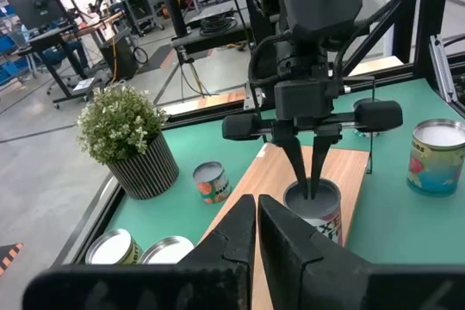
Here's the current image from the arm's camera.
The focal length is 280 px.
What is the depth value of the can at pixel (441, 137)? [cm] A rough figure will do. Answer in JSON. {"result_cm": 38}
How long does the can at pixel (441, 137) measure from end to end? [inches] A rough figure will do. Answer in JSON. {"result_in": 4}
